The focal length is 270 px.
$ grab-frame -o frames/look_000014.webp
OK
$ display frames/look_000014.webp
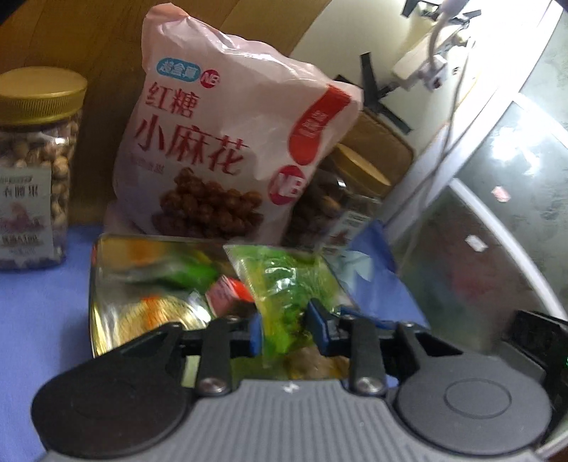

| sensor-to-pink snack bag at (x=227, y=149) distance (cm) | 20.1 |
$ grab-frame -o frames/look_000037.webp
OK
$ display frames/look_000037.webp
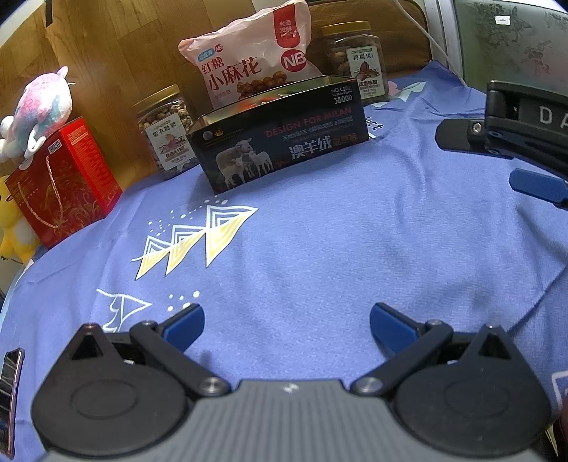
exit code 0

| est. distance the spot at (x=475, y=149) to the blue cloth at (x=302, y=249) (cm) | 13.6 |
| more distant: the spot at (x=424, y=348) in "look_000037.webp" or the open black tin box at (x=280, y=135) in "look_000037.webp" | open black tin box at (x=280, y=135) in "look_000037.webp" |
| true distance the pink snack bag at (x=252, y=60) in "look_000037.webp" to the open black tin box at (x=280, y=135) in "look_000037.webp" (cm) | 20.3 |
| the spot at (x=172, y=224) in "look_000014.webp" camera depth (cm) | 22.8 |
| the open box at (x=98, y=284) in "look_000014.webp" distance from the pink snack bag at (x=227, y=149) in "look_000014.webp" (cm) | 14.1 |
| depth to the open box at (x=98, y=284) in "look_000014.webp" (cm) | 11.4 |
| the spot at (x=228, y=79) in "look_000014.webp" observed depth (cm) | 16.6 |
